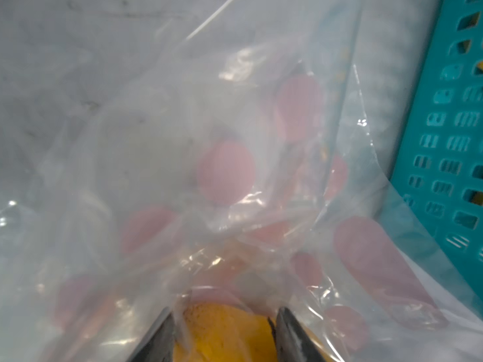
In this image, is the zip-top bag at pixel <157, 164> less than 20 cm from the tips of the fingers? Return JSON.
=> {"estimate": true}
